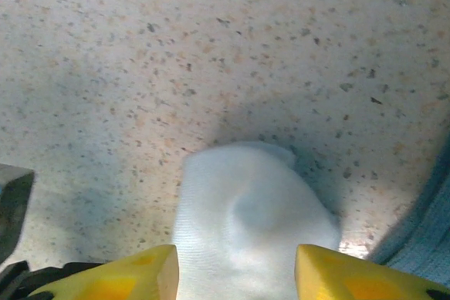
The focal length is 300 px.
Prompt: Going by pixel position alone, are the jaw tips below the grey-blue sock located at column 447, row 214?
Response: Yes.

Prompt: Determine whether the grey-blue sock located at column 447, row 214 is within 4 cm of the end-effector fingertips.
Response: no

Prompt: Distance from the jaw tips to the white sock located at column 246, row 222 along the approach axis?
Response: Approx. 31 mm.

